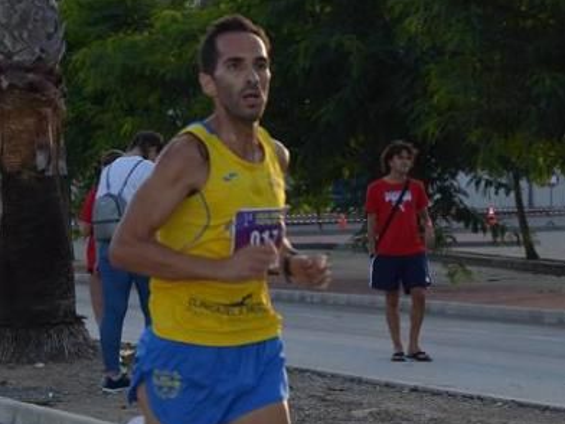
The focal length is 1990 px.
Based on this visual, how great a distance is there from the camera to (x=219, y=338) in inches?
218

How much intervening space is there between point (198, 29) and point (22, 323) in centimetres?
2054

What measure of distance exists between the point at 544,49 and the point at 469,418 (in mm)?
15597

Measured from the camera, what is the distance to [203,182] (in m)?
5.56

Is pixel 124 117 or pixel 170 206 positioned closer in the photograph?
pixel 170 206

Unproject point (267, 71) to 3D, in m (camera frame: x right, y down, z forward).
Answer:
(-0.04, -0.40, 5.70)

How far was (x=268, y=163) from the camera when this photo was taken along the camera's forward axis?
18.9 feet

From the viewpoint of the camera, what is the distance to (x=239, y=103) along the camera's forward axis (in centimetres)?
555

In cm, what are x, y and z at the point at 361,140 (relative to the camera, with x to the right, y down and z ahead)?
(127, -116, 3241)

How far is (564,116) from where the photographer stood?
2690cm

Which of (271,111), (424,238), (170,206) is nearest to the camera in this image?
(170,206)

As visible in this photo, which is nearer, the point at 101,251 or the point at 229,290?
the point at 229,290

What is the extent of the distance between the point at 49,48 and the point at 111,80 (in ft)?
70.7

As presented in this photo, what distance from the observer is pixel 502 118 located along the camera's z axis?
27409 millimetres

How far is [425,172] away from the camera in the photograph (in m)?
34.0

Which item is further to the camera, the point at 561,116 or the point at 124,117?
the point at 124,117

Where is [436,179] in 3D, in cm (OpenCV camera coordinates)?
(262, -55, 3426)

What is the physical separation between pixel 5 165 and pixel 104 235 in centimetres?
238

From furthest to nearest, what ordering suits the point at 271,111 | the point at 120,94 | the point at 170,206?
the point at 120,94
the point at 271,111
the point at 170,206

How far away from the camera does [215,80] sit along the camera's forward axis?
5.62 m

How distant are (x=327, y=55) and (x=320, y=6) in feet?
4.67

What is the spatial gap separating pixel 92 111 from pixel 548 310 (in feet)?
64.8

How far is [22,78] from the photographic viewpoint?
15.9 meters
